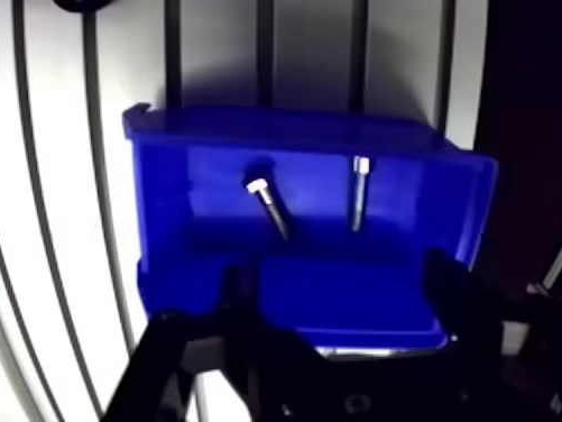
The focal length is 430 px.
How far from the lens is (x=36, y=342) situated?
30.8cm

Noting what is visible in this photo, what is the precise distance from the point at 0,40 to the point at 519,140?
51.70 inches

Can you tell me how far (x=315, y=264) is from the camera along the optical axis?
257 mm

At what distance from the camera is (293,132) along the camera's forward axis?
0.18 m

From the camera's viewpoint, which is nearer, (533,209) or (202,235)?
(202,235)

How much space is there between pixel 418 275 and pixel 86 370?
0.28m

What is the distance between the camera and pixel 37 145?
0.784 ft

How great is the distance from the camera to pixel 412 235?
0.818ft

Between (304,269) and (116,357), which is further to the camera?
(116,357)

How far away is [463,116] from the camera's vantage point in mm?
231

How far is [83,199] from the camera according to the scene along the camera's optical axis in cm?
25.5

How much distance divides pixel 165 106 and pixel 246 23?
64 mm

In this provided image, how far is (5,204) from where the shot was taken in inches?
10.07

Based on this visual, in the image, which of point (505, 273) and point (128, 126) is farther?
point (505, 273)

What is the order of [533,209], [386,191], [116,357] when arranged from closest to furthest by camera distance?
[386,191]
[116,357]
[533,209]

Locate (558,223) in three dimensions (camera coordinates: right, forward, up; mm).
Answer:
(974, 1286, -43)

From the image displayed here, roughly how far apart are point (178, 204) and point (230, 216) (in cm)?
3.2

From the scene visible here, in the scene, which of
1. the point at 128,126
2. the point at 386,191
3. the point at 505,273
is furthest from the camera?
the point at 505,273

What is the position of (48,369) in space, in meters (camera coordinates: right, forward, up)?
(-0.204, 0.320, -0.140)

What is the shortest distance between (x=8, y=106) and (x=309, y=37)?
189 mm

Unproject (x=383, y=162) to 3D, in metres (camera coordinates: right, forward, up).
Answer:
(0.058, 0.241, 0.028)

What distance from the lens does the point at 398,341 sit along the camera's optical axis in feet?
0.68
